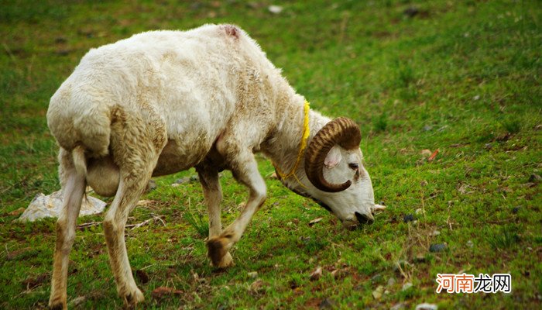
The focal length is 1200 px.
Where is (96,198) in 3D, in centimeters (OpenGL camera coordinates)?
(-252, -63, -1728)

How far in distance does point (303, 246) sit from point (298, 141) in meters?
1.45

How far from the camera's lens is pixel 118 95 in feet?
35.6

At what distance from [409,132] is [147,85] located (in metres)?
8.86

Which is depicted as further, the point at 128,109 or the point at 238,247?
the point at 238,247

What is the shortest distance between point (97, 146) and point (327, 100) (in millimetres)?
13946

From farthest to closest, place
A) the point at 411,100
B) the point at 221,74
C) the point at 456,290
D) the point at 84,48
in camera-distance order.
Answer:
the point at 84,48 → the point at 411,100 → the point at 221,74 → the point at 456,290

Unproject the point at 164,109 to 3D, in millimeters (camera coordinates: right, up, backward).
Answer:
(-1018, 433, -11437)

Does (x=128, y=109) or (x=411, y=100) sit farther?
(x=411, y=100)

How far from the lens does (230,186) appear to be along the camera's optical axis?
1812 centimetres

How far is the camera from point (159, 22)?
119ft

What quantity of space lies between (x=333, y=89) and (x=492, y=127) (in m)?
8.06

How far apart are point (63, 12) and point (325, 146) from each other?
26.1 m

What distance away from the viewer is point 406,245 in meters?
11.6

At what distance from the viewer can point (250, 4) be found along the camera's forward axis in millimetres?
39281

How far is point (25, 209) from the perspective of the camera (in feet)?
55.6

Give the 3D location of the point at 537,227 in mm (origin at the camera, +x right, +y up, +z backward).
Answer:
(2469, -670, -11078)

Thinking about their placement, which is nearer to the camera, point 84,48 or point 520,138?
point 520,138

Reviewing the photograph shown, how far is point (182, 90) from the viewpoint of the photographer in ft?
38.7

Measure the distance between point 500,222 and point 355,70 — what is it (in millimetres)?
15401

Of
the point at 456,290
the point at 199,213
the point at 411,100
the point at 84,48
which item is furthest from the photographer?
the point at 84,48

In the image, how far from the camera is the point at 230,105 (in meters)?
12.8

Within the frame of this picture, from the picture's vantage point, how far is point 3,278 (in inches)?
519
